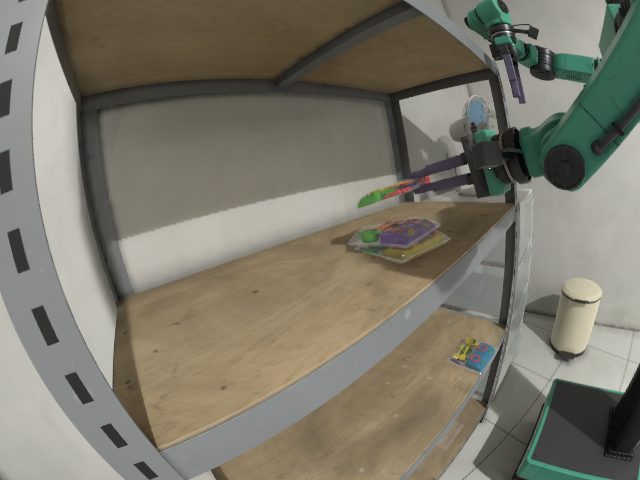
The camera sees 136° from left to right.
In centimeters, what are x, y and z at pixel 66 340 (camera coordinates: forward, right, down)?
(8.4, -12.4, 4.9)

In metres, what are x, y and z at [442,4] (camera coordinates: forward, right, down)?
(1.192, 0.823, -1.583)

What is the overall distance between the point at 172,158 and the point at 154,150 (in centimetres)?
4.1

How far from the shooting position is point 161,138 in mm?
432

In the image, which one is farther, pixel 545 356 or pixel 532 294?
pixel 532 294

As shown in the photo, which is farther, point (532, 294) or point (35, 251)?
point (532, 294)

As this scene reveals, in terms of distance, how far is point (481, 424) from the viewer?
79.9 cm

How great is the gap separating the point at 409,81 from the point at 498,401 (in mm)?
1331

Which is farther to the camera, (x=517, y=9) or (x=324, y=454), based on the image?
(x=517, y=9)

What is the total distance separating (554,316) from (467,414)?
1077mm

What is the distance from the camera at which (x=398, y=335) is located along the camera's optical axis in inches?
10.14

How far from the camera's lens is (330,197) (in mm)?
709

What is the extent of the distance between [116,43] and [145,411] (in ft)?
1.42

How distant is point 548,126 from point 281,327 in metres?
0.34

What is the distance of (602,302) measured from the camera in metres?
0.96

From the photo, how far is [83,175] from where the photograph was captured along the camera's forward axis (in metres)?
0.33

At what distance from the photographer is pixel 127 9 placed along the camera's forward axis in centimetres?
17.2

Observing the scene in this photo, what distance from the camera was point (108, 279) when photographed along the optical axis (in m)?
0.37

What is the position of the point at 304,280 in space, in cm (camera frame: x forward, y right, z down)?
(37.3, -2.2, 5.6)

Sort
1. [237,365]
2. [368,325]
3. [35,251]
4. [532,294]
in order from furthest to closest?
1. [532,294]
2. [368,325]
3. [237,365]
4. [35,251]

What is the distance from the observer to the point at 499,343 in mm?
658

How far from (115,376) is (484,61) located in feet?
2.71

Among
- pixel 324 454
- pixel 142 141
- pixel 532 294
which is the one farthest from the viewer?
pixel 532 294
